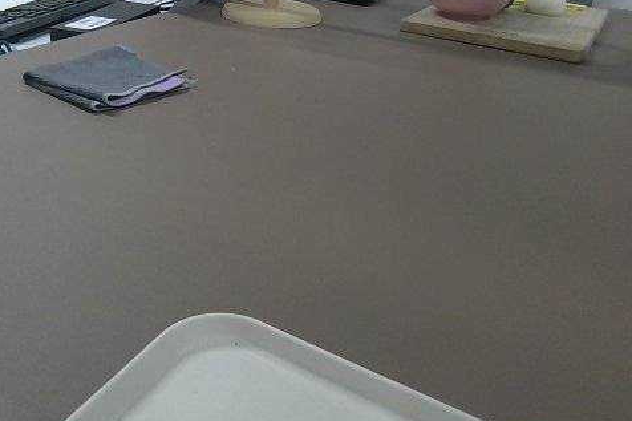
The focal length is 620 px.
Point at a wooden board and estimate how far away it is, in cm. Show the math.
Position in the image: (564, 37)
Edge pixels: (402, 29), (596, 35)
Span in the image = √((596 - 402)² + (35 - 29)²) = 194 px
Physical span ≈ 26.0 cm
Depth = focal length · physical span / span in the image = 620 · 26.0 / 194 = 83.1 cm
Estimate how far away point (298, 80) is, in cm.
66.4
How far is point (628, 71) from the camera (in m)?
0.752
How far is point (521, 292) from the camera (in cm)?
34.5
